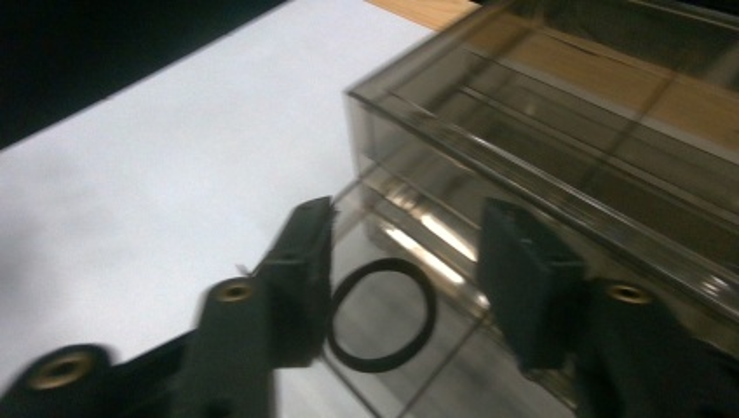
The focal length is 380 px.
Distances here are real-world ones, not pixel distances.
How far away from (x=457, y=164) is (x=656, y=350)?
0.259 ft

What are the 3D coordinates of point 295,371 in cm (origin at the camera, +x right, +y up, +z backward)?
(-3.6, -8.0, -18.6)

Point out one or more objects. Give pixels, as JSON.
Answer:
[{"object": "black ring", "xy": [379, 364]}]

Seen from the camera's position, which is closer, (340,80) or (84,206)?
(84,206)

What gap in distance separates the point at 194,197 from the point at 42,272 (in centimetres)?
9.7

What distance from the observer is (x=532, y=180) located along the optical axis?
0.112 m

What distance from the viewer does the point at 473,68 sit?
0.183 meters

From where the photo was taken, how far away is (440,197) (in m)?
0.146

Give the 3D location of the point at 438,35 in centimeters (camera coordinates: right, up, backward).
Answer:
(2.9, 7.3, -15.8)

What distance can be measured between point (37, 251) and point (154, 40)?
256mm

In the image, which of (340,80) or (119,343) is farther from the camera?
(340,80)

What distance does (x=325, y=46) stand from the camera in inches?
13.84

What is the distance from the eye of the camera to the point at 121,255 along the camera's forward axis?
0.764 ft

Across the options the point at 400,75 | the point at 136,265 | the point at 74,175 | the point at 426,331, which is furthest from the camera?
the point at 74,175

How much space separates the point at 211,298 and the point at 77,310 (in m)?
0.202

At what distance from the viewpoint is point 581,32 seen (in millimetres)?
196

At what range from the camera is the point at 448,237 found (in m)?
0.160

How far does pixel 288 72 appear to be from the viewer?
0.333 m
